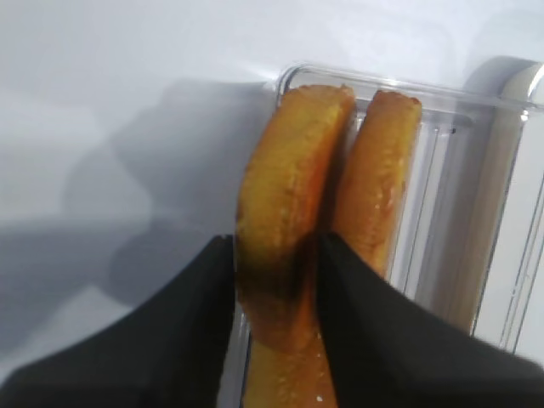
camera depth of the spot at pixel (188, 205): 19.4 centimetres
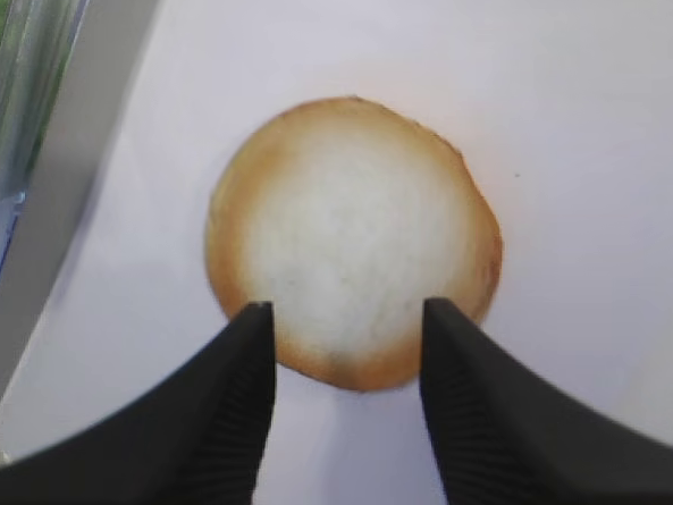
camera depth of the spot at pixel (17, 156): 18.6 centimetres
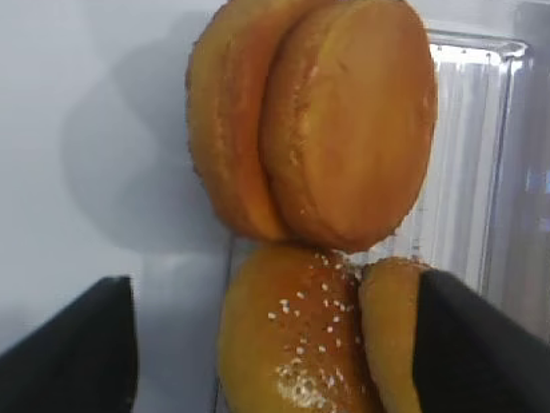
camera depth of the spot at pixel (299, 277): 23.7 centimetres
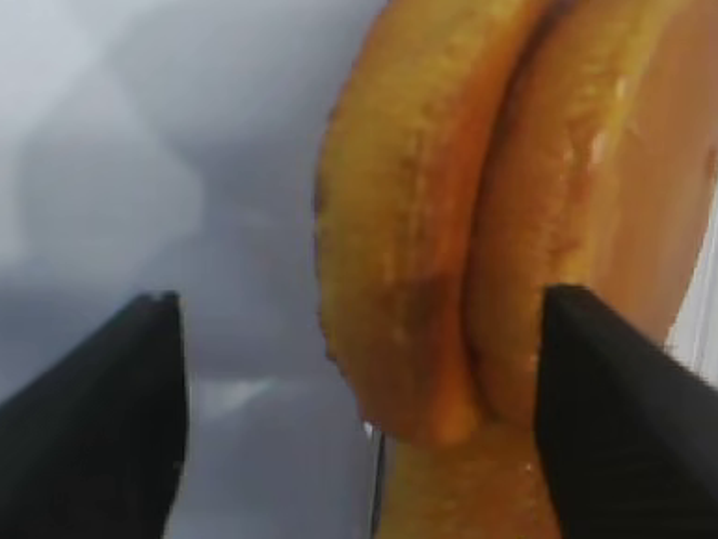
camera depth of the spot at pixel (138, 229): 21.9 centimetres
